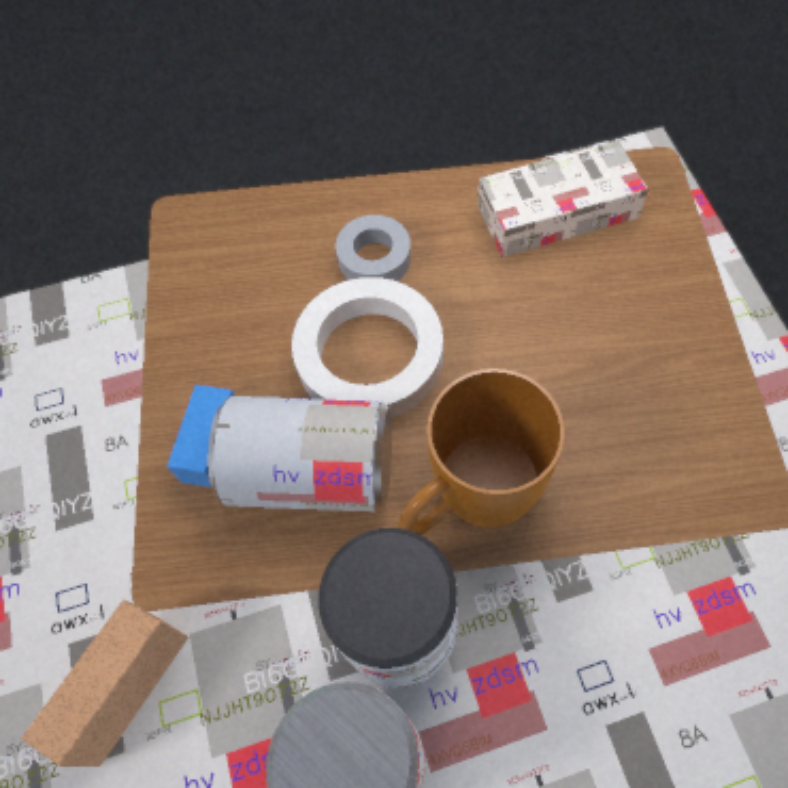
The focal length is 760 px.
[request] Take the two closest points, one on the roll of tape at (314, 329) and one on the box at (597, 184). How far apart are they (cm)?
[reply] Approx. 8.3 centimeters
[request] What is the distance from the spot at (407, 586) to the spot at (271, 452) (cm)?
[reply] Approx. 13.4 centimeters
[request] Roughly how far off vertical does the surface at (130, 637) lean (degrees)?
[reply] Approx. 89°
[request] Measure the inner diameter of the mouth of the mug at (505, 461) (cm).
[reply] Approx. 7.9 centimeters
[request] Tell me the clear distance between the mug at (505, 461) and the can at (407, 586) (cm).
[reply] Approx. 1.2 centimeters
